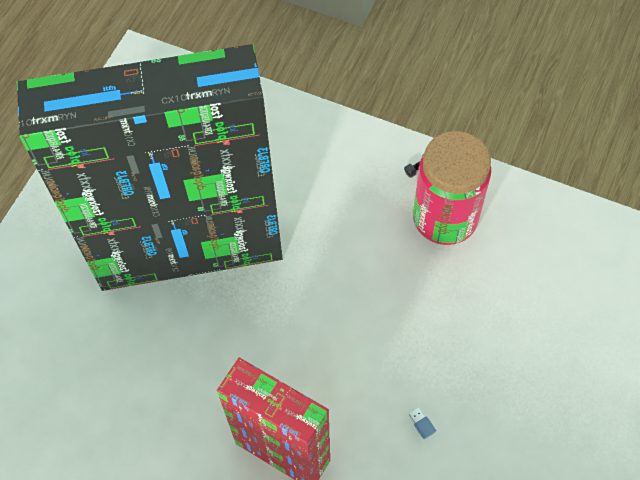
Depth to the jar at pixel x=451, y=187, please. -> 38.7 inches.
Depth to the plug at pixel x=422, y=423, please. -> 39.2 inches.
Depth to the box at pixel x=157, y=164, please. -> 34.4 inches.
Depth to the spot at x=274, y=132, please. -> 45.9 inches.
Depth to the spot at x=157, y=384, please. -> 40.5 inches.
Depth to the spot at x=140, y=262, please. -> 40.7 inches.
